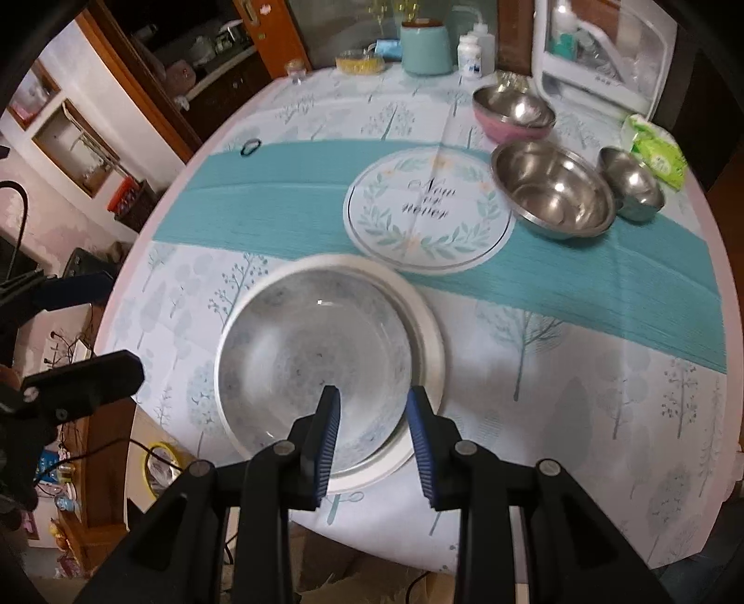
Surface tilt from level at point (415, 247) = 0 deg
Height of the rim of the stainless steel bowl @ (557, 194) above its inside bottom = 0.05 meters
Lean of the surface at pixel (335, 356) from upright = 89 deg
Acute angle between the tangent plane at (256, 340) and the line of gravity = 60 deg
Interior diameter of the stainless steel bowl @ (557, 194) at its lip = 0.13 meters
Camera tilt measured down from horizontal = 64 deg
